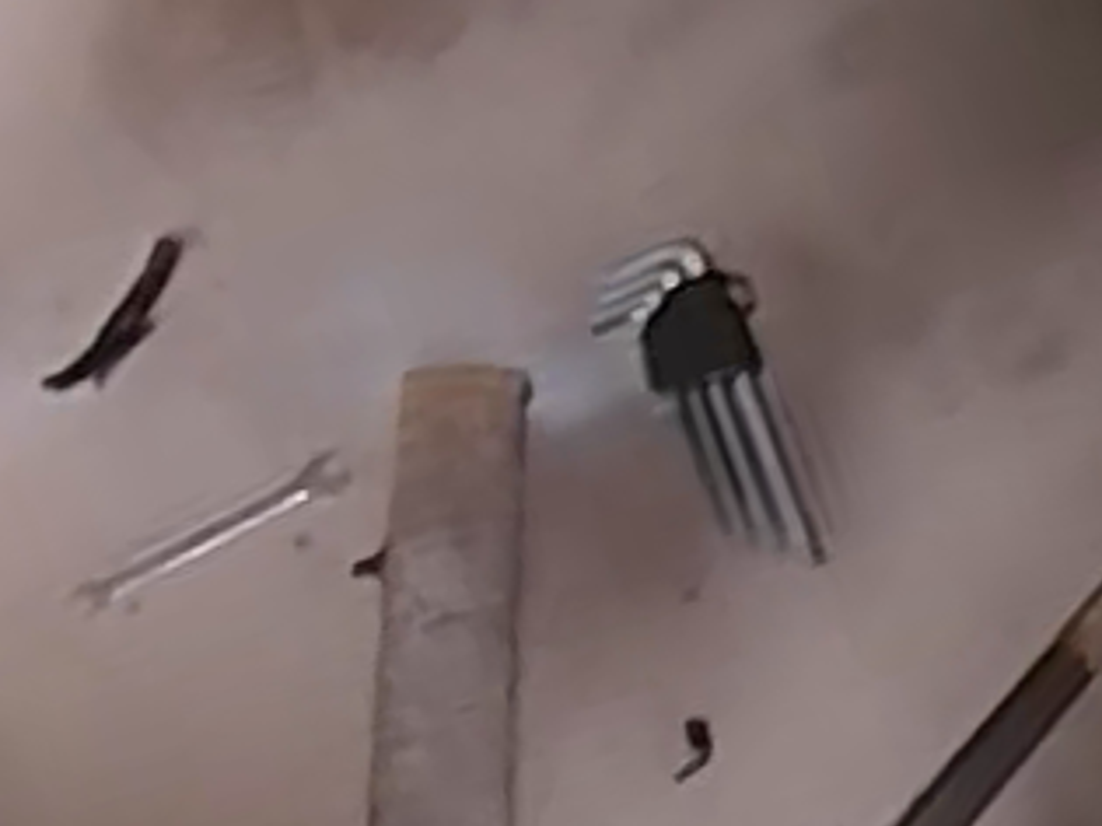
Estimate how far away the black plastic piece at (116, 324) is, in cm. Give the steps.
Opposite edges: (185, 235), (56, 393)
Actual size parallel to the image plane ~ 9.5 cm
Size in the image = sqrt((185 - 56)**2 + (393 - 235)**2) = 204 px
Focal length ~ 2090 px
Distance from the camera = focal length * actual size / size in the image = 2090 * 9.5 / 204 = 97.3 cm
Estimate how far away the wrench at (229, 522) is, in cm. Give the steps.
Opposite edges: (85, 607), (344, 463)
Actual size parallel to the image plane ~ 13.3 cm
Size in the image = sqrt((344 - 85)**2 + (607 - 463)**2) = 296 px
Distance from the camera = focal length * actual size / size in the image = 2090 * 13.3 / 296 = 93.9 cm
